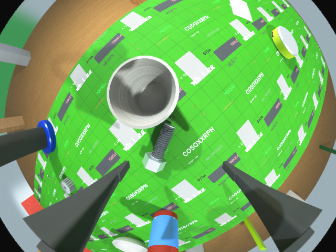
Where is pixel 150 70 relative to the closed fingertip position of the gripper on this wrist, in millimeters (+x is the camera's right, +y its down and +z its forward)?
(-30, -108, 9)

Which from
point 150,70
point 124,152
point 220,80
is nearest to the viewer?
point 150,70

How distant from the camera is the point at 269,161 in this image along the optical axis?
0.635 feet

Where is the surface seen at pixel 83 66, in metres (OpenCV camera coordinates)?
(-0.175, -0.123, 0.180)

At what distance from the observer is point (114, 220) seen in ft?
0.751

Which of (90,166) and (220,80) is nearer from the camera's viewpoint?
(220,80)

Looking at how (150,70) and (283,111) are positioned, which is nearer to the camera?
(150,70)

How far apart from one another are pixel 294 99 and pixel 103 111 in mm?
438

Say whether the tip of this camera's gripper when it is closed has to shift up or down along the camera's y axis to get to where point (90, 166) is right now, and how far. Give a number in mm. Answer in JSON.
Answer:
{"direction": "down", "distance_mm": 45}

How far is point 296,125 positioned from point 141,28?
425mm

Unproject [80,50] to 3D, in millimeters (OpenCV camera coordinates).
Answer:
(-1090, -933, 974)

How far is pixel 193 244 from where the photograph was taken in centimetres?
23.8

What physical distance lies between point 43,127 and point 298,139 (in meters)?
0.678

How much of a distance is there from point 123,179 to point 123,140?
8.3cm

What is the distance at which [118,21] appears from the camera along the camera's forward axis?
0.164 metres

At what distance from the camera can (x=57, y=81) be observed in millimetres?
1031

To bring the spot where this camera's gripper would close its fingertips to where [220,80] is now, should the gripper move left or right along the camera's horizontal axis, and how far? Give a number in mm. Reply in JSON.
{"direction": "right", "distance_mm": 78}

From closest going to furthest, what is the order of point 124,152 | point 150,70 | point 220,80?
point 150,70
point 220,80
point 124,152

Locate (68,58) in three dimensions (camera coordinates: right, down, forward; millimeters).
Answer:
(-1303, -877, 989)

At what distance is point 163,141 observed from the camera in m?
0.170

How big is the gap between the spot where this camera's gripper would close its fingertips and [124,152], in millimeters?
119

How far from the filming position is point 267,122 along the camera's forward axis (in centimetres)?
18.3

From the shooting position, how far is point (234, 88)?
0.584 ft

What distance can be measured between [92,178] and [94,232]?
0.965 feet

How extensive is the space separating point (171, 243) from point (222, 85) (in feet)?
0.934

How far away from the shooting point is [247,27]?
156 mm
